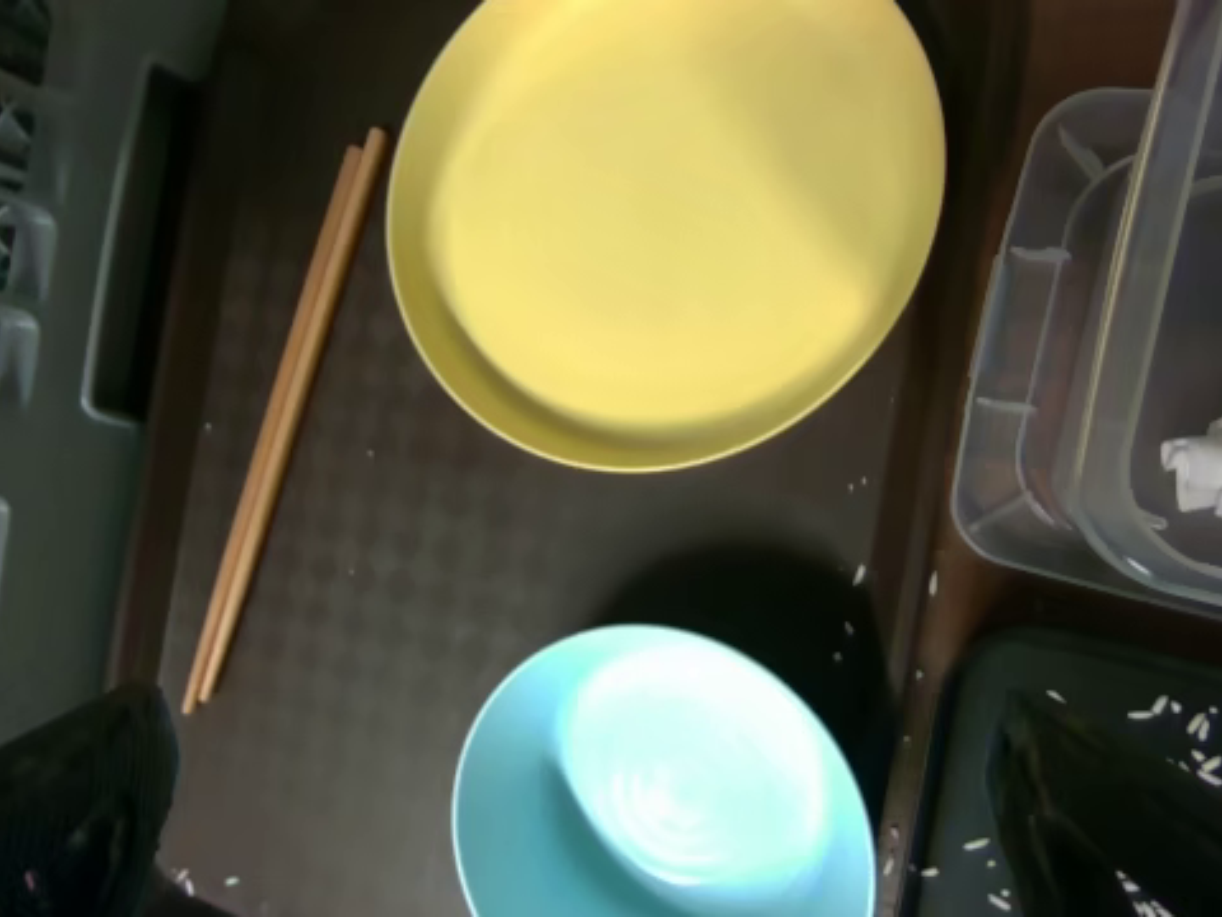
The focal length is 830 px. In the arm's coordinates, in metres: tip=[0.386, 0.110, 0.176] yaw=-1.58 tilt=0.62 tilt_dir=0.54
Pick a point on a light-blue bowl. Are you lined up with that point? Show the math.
Light-blue bowl: pixel (660, 793)
Going straight down, the gripper lands at: (768, 612)
Error right in the picture ≈ -0.035 m
Error up in the picture ≈ -0.060 m
Picture right, in the arm's axes = (cos(yaw), sin(yaw)) = (cos(-1.58), sin(-1.58)) = (-0.009, -1.000)
Picture up, in the arm's axes = (-sin(yaw), cos(yaw)) = (1.000, -0.009)
Move = error right × picture right + error up × picture up = -0.035 × (-0.009, -1.000) + (-0.060) × (1.000, -0.009) = (-0.060, 0.036) m
Goal = tip + move = (0.386, 0.110) + (-0.060, 0.036) = (0.326, 0.146) m
Length of the move = √((-0.060)² + 0.036²) = 0.070 m
Lined up (within 0.02 m)? 0.070 ≥ 0.02, so no
